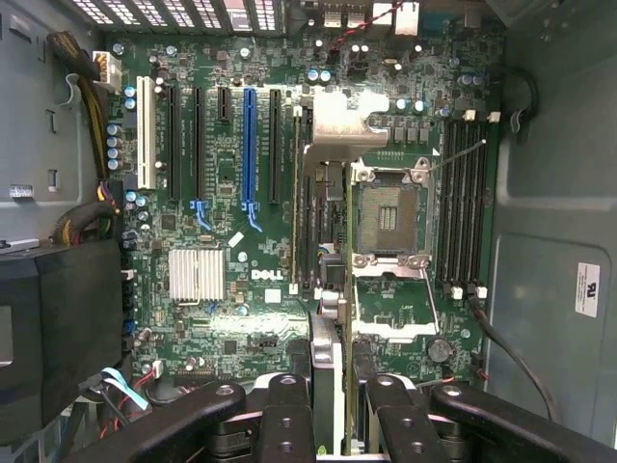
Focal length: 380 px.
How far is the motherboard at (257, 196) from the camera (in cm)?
31.5
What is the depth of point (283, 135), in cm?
31.0
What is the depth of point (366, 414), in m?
0.107
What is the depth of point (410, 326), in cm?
28.2
